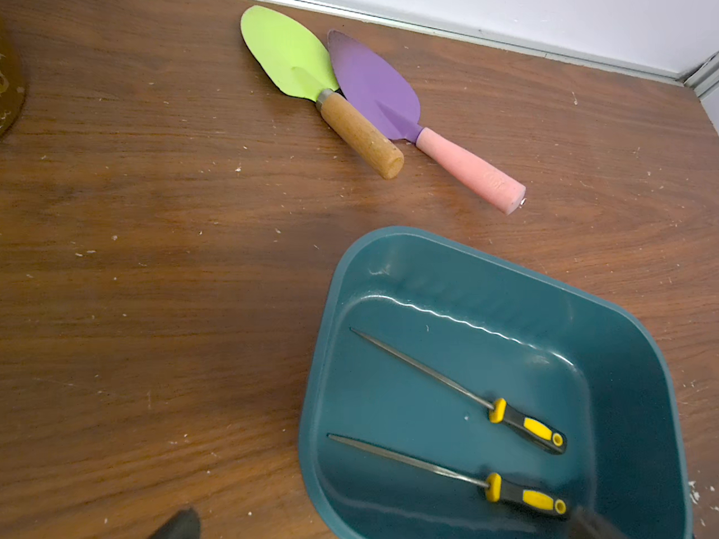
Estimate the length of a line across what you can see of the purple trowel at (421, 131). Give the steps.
Physical span ≈ 20.9 cm
Opposite edges: (327, 46), (511, 211)
Span in pixels = √((511 − 327)² + (211 − 46)²) = 247 px
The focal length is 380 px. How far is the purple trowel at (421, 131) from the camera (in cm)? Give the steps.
Depth = focal length × physical span ÷ span in pixels = 380 × 20.9 ÷ 247 = 32.2 cm
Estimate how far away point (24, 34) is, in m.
0.255
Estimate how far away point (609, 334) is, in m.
0.276
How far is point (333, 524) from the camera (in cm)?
16.3
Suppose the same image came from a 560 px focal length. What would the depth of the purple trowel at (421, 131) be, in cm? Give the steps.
Depth = focal length × physical span ÷ span in pixels = 560 × 20.9 ÷ 247 = 47.4 cm
